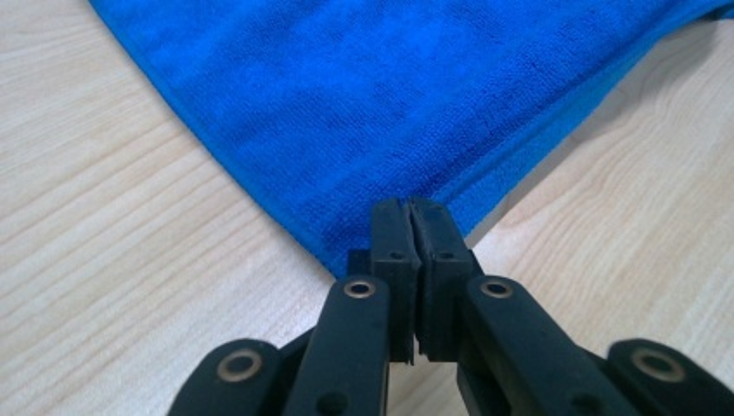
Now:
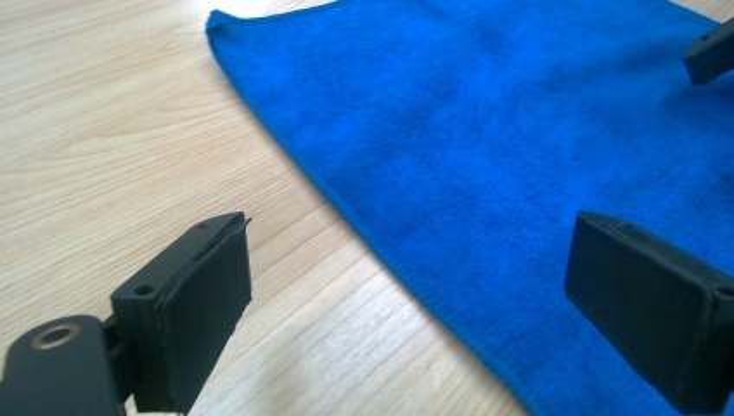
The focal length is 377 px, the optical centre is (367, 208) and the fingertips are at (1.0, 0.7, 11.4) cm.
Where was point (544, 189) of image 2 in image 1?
[393, 88]
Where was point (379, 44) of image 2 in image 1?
out of view
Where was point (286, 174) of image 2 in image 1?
[140, 90]
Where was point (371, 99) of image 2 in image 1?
[234, 13]
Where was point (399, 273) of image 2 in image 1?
[234, 173]
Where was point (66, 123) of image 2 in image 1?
out of view
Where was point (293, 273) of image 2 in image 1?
[136, 178]
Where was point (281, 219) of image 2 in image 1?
[131, 131]
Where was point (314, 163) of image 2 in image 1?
[164, 78]
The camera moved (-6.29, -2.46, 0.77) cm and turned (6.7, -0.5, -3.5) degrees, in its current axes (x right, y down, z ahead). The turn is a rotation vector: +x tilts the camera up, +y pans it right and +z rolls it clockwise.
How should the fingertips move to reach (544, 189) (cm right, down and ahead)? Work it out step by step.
In image 1: (393, 88)
Lens distortion: small
Without the rotation = (393, 88) rotated by (-6.7, 0.5, 3.5) degrees = (401, 137)
Parallax in x = 401 - 544 = -143 px
Pixels from centre = 401 - 367 = 34 px
Depth = (focal length * move right - pixels from centre * move ahead) / parallax = (377 * (-6.29) - 34 * 0.77) / (-143) = (-2371.33 - 26.18) / (-143) = -2397.51 / (-143) = 16.8 cm
Right of the camera = (x - centre x) * depth / focal length = (544 - 367) * 16.8 / 377 = 7.9 cm
Down from the camera = (y - centre y) * depth / focal length = (189 - 208) * 16.8 / 377 = -0.8 cm
Offset = (right, down, depth) - fingertips = (7.9, -0.8, 16.8) - (1.0, 0.7, 11.4) = (6.9, -1.5, 5.4) cm
Between the fingers? no
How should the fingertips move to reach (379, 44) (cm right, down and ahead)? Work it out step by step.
In image 1: out of view, so can't triangulate
Depth by eye: about 22.7 cm
Right of the camera = (x - centre x) * depth / focal length = (379 - 367) * 22.7 / 377 = 0.7 cm
Down from the camera = (y - centre y) * depth / focal length = (44 - 208) * 22.7 / 377 = -9.9 cm
Offset = (right, down, depth) - fingertips = (0.7, -9.9, 22.7) - (1.0, 0.7, 11.4) = (-0.3, -10.6, 11.3) cm
Between the fingers? no
